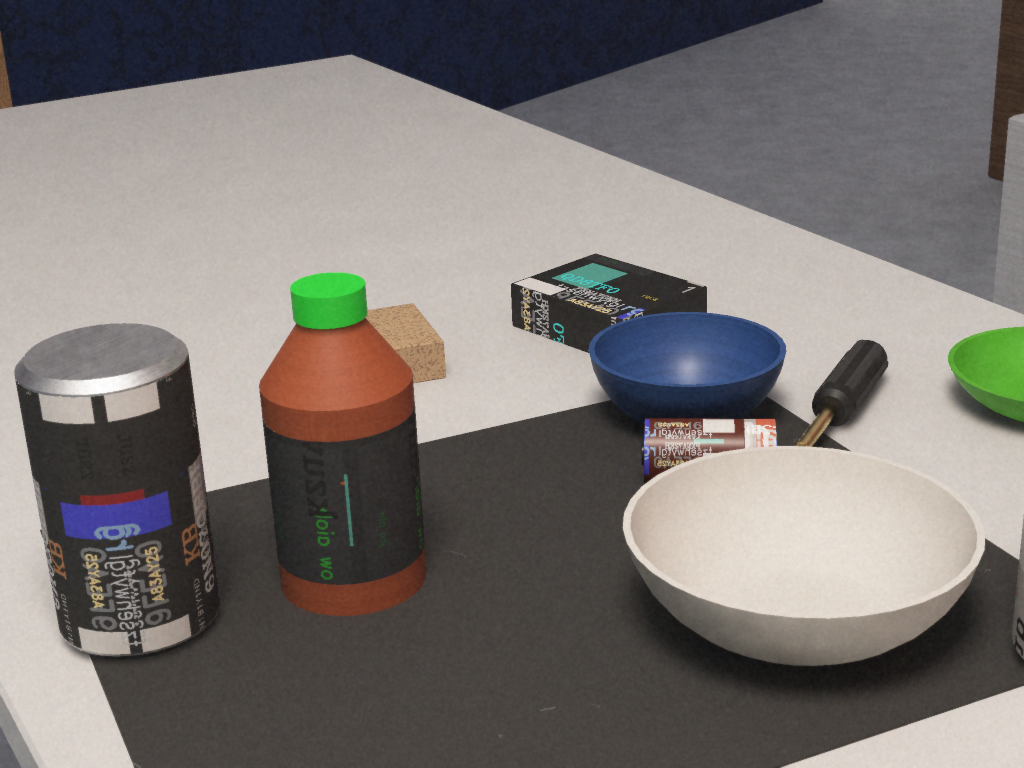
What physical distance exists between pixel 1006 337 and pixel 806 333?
11.8cm

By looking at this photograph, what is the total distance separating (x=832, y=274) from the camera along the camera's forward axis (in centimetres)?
102.9

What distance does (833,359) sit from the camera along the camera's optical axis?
90.3 centimetres

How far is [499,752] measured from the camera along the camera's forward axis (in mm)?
582

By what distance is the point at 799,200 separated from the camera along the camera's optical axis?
11.430 feet

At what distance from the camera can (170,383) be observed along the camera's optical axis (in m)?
0.615

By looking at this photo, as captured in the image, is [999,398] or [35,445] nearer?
[35,445]

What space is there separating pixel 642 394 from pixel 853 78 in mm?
3903

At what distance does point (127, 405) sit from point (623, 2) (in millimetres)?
4209

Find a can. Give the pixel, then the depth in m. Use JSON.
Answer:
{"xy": [120, 488], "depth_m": 0.614}

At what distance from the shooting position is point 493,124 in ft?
4.626

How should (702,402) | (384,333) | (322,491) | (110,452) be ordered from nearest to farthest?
(110,452) < (322,491) < (702,402) < (384,333)

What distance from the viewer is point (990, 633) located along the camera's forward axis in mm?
641

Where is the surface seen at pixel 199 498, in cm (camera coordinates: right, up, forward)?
(-12.5, -4.6, 64.5)

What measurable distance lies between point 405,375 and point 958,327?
1.363 ft

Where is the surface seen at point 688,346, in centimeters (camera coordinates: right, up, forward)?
(9.5, 2.0, 86.8)

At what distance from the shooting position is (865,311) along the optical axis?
968 millimetres

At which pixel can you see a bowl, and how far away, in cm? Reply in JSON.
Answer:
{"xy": [687, 361], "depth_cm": 86.7}

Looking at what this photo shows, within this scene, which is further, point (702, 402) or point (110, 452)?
point (702, 402)
